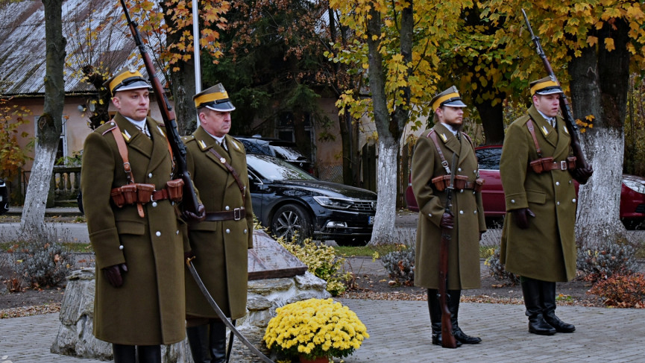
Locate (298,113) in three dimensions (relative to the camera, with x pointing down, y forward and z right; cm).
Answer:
(-212, 2894, -74)

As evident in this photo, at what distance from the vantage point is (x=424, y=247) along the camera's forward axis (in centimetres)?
786

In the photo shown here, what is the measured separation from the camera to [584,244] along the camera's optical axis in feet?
39.3

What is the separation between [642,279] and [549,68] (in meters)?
2.72

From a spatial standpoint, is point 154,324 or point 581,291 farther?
point 581,291

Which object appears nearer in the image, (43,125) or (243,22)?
(43,125)

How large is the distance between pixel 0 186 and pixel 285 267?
18224mm

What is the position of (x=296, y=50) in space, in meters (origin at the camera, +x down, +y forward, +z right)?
(-3.67, 25.93, -0.73)

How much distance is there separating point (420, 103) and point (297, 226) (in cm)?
469

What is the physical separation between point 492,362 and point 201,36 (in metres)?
10.6

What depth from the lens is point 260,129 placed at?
29004 mm

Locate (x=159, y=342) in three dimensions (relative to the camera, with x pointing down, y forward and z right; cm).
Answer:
(95, 544, -95)

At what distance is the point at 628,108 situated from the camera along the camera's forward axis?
2408 cm

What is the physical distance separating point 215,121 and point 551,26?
8.45 meters

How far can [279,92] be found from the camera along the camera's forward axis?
2807 centimetres

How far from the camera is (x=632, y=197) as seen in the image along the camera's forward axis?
59.2ft

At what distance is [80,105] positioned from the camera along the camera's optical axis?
29655 mm

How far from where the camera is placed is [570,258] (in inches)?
318

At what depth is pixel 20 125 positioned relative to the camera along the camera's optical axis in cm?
3324

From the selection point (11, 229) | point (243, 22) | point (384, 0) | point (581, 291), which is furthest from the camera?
point (243, 22)

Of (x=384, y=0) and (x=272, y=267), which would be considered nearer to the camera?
(x=272, y=267)

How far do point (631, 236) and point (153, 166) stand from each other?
11.5 m

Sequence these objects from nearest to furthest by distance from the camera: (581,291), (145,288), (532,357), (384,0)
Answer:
(145,288), (532,357), (581,291), (384,0)
